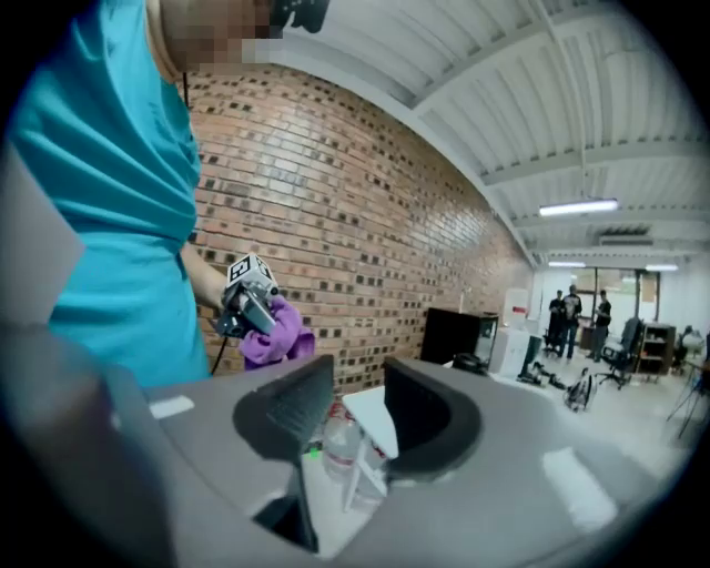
How far off is the spot at pixel 368,337 from whoever took this picture? -> I'd estimate 0.959 m.
Work out how far the spot at pixel 294,283 is from the camera's viewpoint. -> It's about 0.746 m away.
Give a pixel on any cloth, and its distance along the optical axis in m. -> 275,337, 0.201 m
